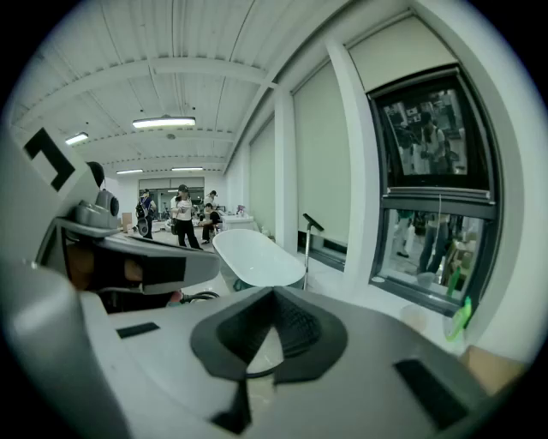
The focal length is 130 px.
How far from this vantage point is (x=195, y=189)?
5338 millimetres

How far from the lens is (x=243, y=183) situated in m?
3.046

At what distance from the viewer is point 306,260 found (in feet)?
3.584

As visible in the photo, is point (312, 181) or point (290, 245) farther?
point (290, 245)

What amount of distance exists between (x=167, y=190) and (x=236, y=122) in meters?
4.956

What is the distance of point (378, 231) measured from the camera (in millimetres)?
771

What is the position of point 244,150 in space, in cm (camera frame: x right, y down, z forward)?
(-78.3, -177.8, 300.6)

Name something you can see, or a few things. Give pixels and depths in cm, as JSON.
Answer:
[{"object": "tub", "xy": [258, 258], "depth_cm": 167.0}]

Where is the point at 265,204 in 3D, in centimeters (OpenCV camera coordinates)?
(-18.5, -28.7, 229.5)

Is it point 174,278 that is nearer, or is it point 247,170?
point 174,278

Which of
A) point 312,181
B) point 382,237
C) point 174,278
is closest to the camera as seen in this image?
point 174,278

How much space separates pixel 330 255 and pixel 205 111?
331.9 centimetres

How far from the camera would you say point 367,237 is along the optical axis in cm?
66.5

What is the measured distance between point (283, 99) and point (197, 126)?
2.362 metres

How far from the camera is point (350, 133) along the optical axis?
0.631 meters

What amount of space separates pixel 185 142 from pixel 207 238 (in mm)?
2974

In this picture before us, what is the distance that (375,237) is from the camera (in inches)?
28.68

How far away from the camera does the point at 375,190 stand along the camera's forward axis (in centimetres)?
67.2
